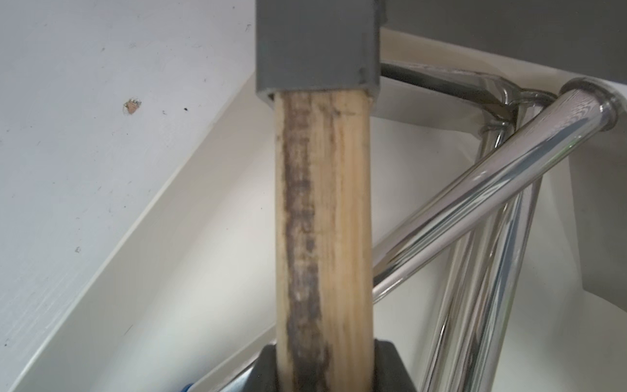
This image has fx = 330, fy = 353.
measured depth of the surface at 353,49: 7.0 cm
farthest of the surface at 295,350 and the surface at 224,233: the surface at 224,233
distance camera to the surface at 356,34: 7.0 cm
the surface at 584,255 depth (from camera): 22.8 cm
the surface at 143,10 distance to camera: 22.3 cm
the surface at 428,256 camera range: 16.5 cm
